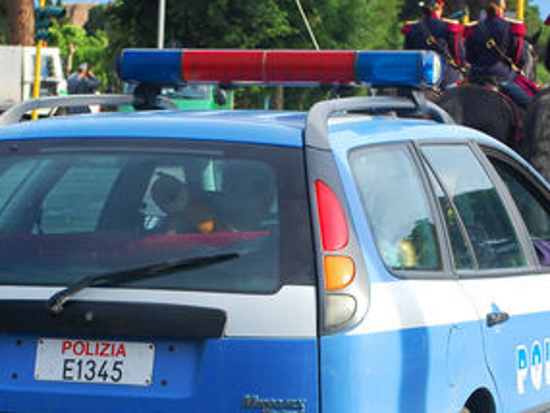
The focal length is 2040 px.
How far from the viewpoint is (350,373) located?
5.76 m

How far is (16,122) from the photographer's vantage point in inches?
261

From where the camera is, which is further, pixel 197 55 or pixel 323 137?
pixel 197 55

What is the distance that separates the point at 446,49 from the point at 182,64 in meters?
15.2

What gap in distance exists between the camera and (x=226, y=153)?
611 centimetres

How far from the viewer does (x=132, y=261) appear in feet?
19.6

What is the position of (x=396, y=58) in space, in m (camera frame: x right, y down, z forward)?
(0.45, -0.54, 7.52)

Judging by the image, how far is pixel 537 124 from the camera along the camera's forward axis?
18786 mm

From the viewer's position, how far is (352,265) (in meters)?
5.86

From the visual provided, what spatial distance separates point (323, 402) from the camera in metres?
5.74

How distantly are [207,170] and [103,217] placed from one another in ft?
1.41

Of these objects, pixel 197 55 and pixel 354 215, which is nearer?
pixel 354 215

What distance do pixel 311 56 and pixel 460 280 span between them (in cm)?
191

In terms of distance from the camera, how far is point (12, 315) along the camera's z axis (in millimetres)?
5931

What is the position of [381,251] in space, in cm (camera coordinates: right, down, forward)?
(31, 13, 604)

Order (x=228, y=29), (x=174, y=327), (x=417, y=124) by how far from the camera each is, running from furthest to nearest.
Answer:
(x=228, y=29) → (x=417, y=124) → (x=174, y=327)

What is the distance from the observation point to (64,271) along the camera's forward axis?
599 cm

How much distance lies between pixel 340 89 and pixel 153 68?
3.48ft

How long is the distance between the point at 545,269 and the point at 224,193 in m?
1.73

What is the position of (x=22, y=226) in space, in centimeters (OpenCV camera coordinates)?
(-77, 6, 621)

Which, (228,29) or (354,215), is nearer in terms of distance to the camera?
(354,215)

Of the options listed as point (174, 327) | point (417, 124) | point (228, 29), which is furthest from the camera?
point (228, 29)

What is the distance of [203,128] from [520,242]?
5.03 ft
